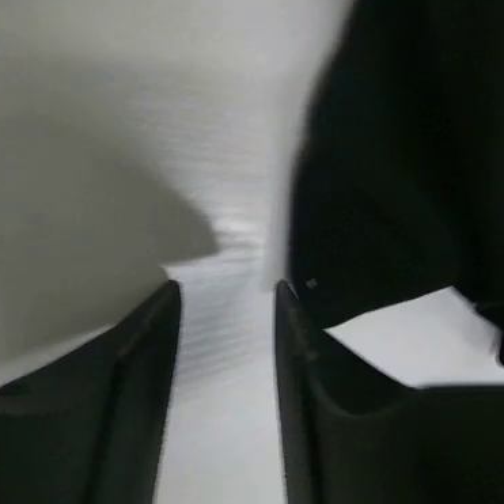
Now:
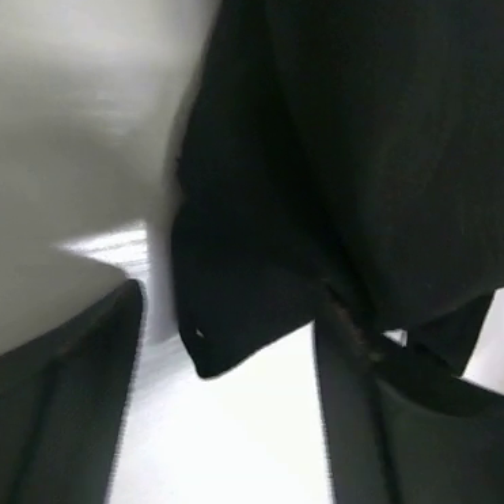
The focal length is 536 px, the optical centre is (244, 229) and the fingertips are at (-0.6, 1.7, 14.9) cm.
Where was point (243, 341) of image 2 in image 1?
[352, 301]
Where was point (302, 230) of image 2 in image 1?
[424, 192]
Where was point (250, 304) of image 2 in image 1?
[364, 261]
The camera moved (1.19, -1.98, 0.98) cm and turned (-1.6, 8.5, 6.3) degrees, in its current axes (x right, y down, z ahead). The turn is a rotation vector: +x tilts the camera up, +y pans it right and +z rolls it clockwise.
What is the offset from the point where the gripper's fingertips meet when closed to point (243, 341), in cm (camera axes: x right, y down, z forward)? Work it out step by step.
Same point in image 1: (352, 301)
Lens distortion: small
Without the rotation = (352, 301) rotated by (1.6, -8.5, -6.3) degrees = (277, 277)
Parallax in y = 277 - 341 = -64 px
Pixels from centre = 277 - 229 = 48 px
Depth = (focal length * move down - pixels from centre * move ahead) / parallax = (536 * (-1.98) - 48 * 0.98) / (-64) = (-1061.28 - 47.04) / (-64) = -1108.32 / (-64) = 17.3 cm
Right of the camera = (x - centre x) * depth / focal length = (243 - 244) * 17.3 / 536 = 0.0 cm
Down from the camera = (y - centre y) * depth / focal length = (341 - 229) * 17.3 / 536 = 3.6 cm
From the fingertips = (right, down, depth) - fingertips = (0.0, 3.6, 17.3) - (-0.6, 1.7, 14.9) = (0.6, 1.9, 2.4) cm
Between the fingers? no
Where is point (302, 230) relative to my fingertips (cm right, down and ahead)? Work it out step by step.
Same point in image 1: (424, 192)
Lens distortion: small
Without the rotation = (424, 192) rotated by (1.6, -8.5, -6.3) degrees = (334, 164)
Parallax in y = 164 - 230 = -66 px
Pixels from centre = 164 - 229 = -65 px
Depth = (focal length * move down - pixels from centre * move ahead) / parallax = (536 * (-1.98) - (-65) * 0.98) / (-66) = (-1061.28 - (-63.7)) / (-66) = -997.58 / (-66) = 15.1 cm
Right of the camera = (x - centre x) * depth / focal length = (302 - 244) * 15.1 / 536 = 1.6 cm
Down from the camera = (y - centre y) * depth / focal length = (230 - 229) * 15.1 / 536 = 0.0 cm
From the fingertips = (right, down, depth) - fingertips = (1.6, 0.0, 15.1) - (-0.6, 1.7, 14.9) = (2.2, -1.7, 0.2) cm
Between the fingers? maybe
